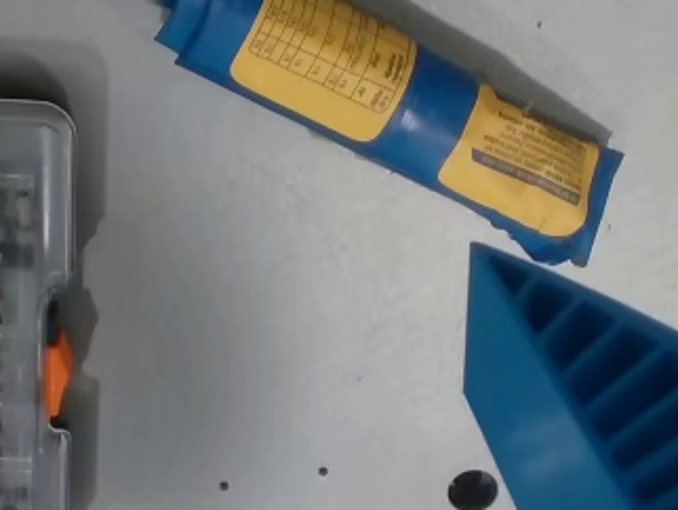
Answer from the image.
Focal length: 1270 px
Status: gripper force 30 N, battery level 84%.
**What distance separates the blue bag seen at (386,93) from the grey table seen at (238,378), in cm? A rough figure will do.**
about 12 centimetres

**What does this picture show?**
It is a close view of a pale surface with a blue and yellow packet at the top, a blue ribbed piece at the lower right, and the edge of a clear case at the left.

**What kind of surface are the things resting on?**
A plain light grey surface with holes

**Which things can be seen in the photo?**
A blue packet with yellow labels, a blue ribbed wedge-shaped piece, and part of a clear case with an orange latch.

**For this image, is the camera closer to the blue bag seen at (386,93) or not, when compared with the grey table seen at (238,378)? Answer yes or no.**
yes

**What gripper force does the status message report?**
30 N

